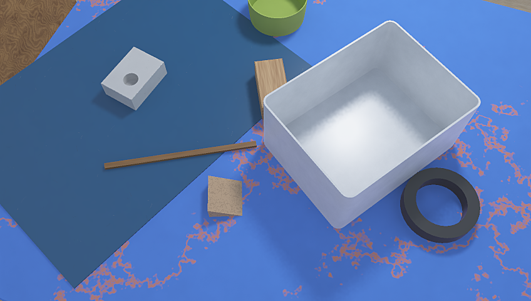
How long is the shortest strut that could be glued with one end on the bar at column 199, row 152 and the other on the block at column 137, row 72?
about 3.7 inches
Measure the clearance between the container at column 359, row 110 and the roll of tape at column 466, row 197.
about 0.2 inches
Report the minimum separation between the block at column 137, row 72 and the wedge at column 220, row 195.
about 7.3 inches
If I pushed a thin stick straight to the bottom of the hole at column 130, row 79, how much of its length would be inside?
about 0.7 inches
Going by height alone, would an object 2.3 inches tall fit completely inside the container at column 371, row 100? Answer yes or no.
yes
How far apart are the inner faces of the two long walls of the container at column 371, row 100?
about 7.4 inches
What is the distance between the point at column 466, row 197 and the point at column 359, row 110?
about 8.7 inches
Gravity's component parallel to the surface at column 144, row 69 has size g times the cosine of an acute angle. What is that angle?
about 90°
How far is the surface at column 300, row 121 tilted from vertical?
about 89°
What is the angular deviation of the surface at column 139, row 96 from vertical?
about 1°
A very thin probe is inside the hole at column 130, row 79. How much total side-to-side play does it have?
about 1.0 inches
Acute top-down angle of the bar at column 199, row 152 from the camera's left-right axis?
about 9°
